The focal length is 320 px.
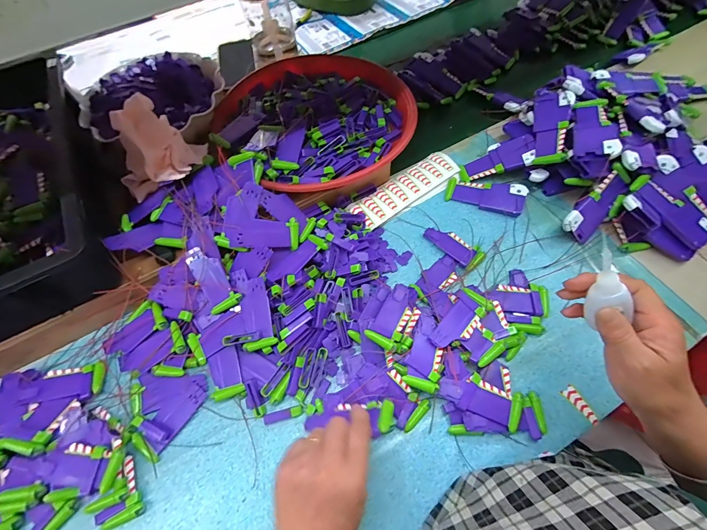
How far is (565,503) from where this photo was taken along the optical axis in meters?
0.244

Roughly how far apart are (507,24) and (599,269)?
624 millimetres

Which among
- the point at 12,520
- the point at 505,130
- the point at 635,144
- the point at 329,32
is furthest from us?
the point at 329,32

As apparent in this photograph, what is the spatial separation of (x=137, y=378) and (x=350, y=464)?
31.0 centimetres

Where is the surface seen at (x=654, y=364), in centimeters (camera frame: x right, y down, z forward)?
(24.3, 8.1, 25.9)

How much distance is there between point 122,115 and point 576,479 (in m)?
0.599

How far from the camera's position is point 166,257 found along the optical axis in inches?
16.52

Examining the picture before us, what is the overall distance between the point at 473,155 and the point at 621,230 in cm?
25.2

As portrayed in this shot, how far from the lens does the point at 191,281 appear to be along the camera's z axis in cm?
42.2

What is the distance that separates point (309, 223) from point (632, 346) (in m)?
0.378

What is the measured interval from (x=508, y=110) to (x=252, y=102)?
0.468 meters

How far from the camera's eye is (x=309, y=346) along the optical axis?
0.404m

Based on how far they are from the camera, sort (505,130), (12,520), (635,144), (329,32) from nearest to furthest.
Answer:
(12,520) < (635,144) < (505,130) < (329,32)

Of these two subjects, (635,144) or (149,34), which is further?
(149,34)

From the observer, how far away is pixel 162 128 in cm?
40.0

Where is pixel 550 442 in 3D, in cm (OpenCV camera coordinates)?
(22.1, 19.9, 36.1)

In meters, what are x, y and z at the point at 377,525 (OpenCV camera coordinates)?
(0.026, 0.275, 0.339)

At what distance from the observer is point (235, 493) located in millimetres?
356

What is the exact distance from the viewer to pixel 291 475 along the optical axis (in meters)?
0.261

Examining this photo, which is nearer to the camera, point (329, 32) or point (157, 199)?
point (157, 199)

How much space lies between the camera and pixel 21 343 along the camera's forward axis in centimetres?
40.4

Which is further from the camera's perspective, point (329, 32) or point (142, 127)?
point (329, 32)

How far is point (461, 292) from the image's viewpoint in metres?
0.424
